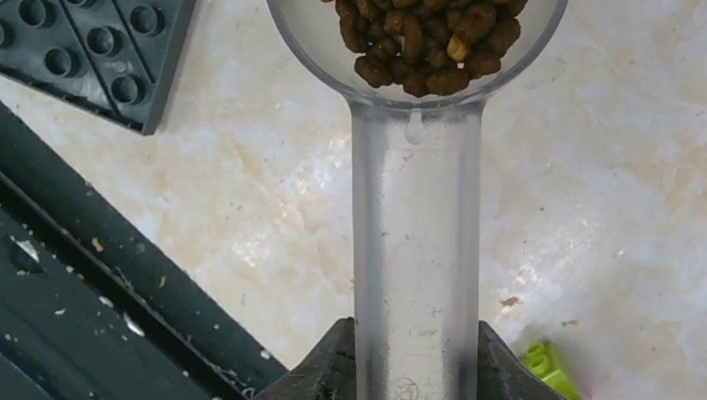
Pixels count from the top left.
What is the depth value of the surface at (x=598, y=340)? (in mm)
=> 264 mm
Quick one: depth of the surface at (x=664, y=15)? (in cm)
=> 23.8 cm
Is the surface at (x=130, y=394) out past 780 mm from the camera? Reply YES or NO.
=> NO
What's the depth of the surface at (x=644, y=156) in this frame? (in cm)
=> 24.8 cm
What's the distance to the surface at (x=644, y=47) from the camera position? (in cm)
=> 24.1 cm
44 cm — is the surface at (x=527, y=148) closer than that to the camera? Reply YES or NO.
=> YES
